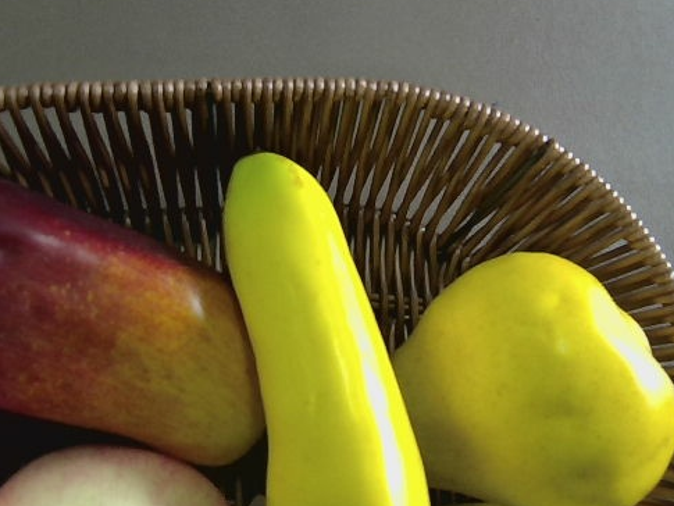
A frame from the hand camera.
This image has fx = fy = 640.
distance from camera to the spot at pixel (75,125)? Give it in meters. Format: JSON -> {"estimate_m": 0.193}
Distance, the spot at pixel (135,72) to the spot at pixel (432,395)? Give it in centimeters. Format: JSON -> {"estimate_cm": 15.3}
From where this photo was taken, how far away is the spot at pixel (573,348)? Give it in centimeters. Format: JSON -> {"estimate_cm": 16.9}
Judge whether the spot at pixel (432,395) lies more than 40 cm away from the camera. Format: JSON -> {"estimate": false}
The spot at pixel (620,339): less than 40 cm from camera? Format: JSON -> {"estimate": true}
